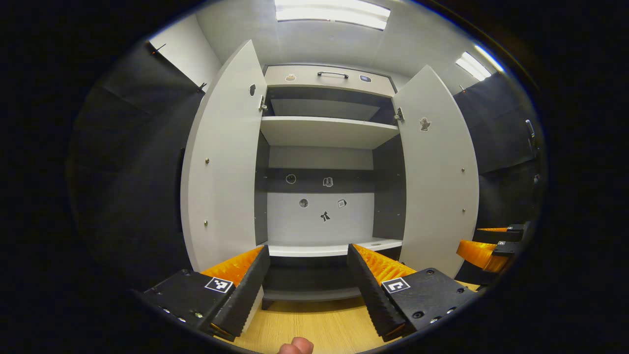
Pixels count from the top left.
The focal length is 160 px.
est. distance the shoe cabinet at pixel <327, 132> to the spot at pixel <421, 263>: 568 millimetres
depth reading for the spot at pixel <342, 221>: 702 millimetres
depth diff the spot at pixel <299, 243> - the spot at pixel <419, 136>: 285 millimetres
deeper of the spot at pixel <355, 219> and the spot at pixel <403, 250>: the spot at pixel <355, 219>
farther from lens, the spot at pixel <421, 263> or the spot at pixel <306, 82>: the spot at pixel <306, 82>
